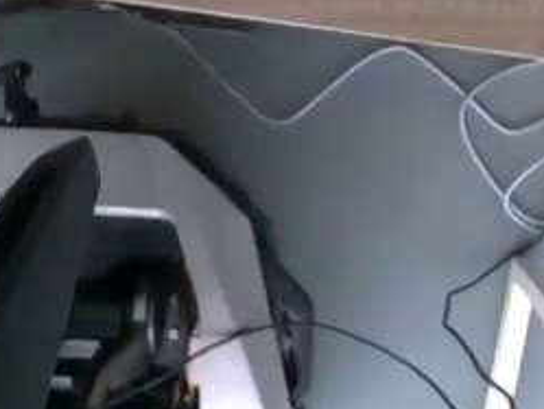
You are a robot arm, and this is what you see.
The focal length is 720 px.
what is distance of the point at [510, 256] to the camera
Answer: Looks like 1044 millimeters.
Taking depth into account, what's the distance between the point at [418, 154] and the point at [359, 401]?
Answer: My estimate is 390 millimeters.
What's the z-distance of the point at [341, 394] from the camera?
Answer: Estimated at 1098 millimeters.
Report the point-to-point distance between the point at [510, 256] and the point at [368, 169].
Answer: Just about 249 millimeters.
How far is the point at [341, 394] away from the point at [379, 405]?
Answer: Looks like 60 millimeters.
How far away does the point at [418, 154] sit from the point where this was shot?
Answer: 1027 millimeters, roughly.
